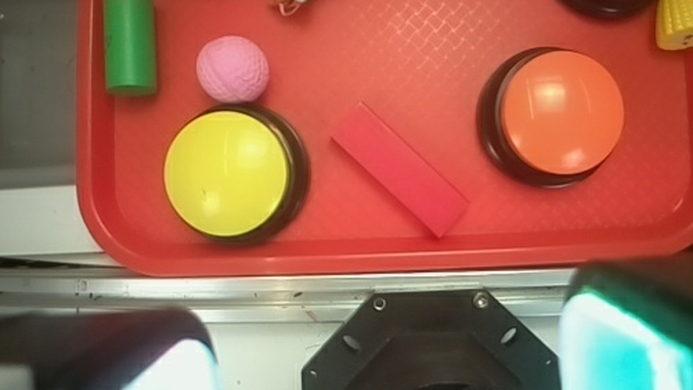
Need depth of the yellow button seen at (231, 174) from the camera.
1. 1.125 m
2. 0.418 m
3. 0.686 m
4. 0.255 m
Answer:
4. 0.255 m
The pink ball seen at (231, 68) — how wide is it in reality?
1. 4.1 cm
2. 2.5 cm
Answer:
1. 4.1 cm
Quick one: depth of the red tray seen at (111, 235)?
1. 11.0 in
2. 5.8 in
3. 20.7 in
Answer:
1. 11.0 in
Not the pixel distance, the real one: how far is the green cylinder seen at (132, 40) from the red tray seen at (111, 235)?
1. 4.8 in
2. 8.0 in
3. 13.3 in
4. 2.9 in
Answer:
1. 4.8 in
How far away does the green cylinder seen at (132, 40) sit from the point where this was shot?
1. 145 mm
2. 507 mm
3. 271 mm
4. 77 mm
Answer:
3. 271 mm
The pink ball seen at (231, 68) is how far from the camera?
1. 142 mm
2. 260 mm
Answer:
2. 260 mm
